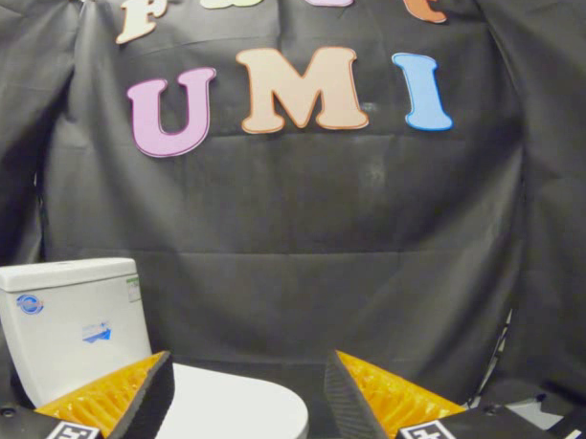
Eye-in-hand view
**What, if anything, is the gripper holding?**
The gripper is open and does not appear to be holding anything.

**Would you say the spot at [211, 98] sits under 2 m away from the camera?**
Yes

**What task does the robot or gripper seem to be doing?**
It seems to be working at a white toilet, perhaps to move its lid or clean it, though the exact task isn't clear.

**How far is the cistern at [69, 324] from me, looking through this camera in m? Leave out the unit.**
0.470

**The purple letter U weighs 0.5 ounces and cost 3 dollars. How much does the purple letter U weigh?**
The purple letter U weighs 0.5 ounces.

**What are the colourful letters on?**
The letters are on a black cloth hanging in the background.

